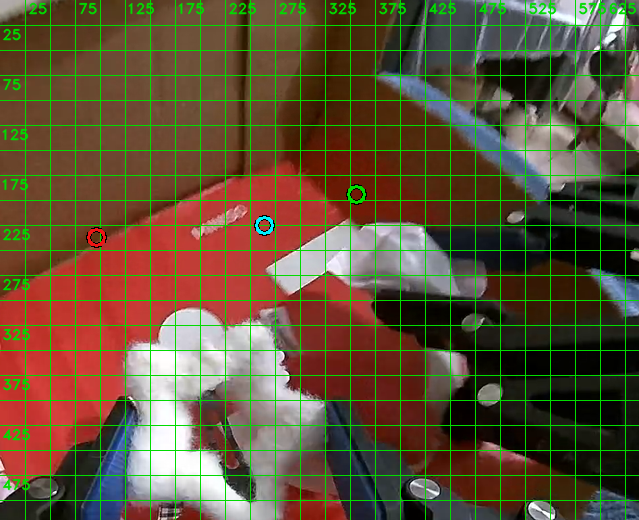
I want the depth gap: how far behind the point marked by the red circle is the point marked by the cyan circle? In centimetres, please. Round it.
Approximately 4 cm.
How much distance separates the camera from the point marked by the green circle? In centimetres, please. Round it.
Approximately 26 cm.
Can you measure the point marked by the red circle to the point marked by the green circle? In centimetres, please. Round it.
Approximately 16 cm.
